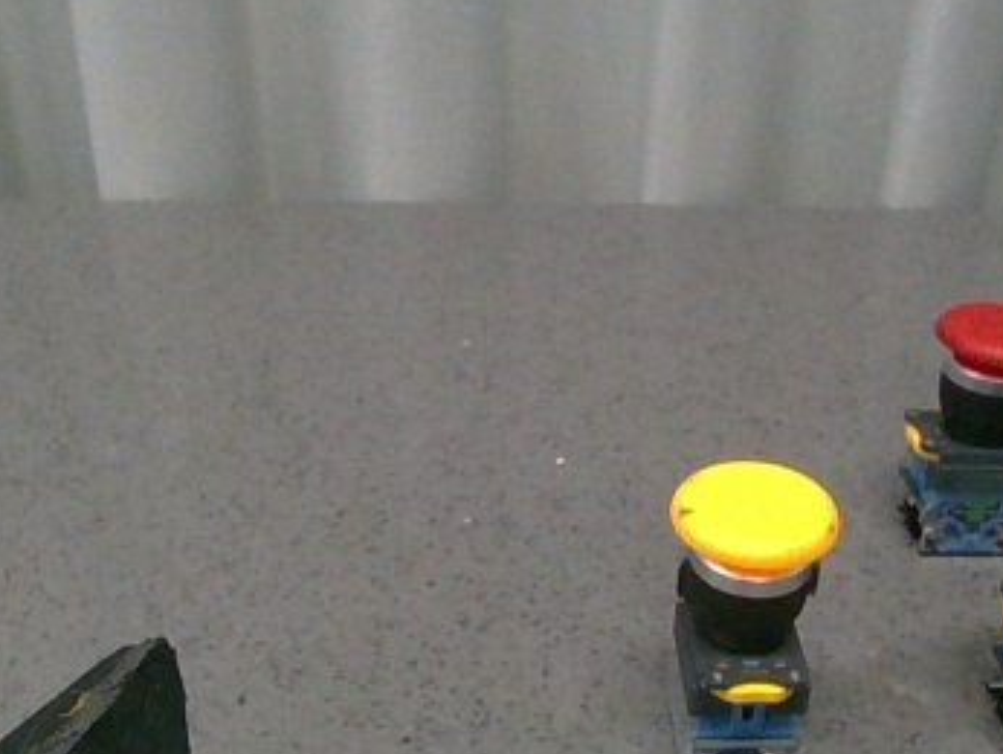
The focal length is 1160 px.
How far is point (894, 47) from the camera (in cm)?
64.2
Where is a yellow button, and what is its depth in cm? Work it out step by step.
Location: (749, 514)
Edges: (671, 519), (839, 519)
Size in the image = 839 - 671 = 168 px
Physical size: about 3.8 cm
Depth = focal length * physical size / size in the image = 1160 * 3.8 / 168 = 26.2 cm
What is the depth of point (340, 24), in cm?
62.8
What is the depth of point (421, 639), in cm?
33.7
